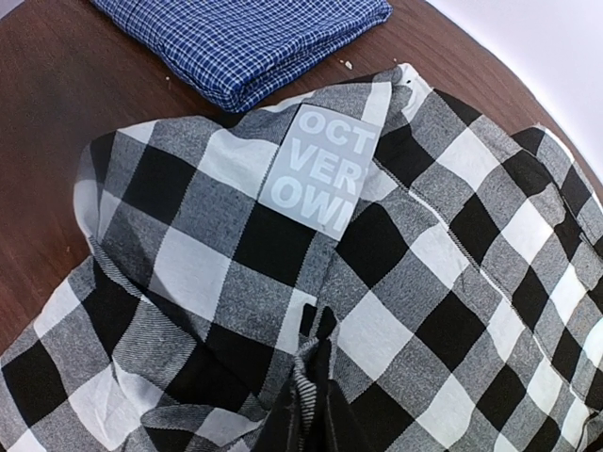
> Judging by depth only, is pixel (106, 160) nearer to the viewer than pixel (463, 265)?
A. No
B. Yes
B.
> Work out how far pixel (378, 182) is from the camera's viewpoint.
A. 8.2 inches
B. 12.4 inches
A.
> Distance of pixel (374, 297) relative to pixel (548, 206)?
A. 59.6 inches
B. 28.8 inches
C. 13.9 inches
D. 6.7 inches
D.
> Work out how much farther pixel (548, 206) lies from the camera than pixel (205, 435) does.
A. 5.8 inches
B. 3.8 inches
B.
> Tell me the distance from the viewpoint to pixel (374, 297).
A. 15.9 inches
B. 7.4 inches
B.
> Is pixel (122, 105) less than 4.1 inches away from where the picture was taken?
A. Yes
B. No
B.
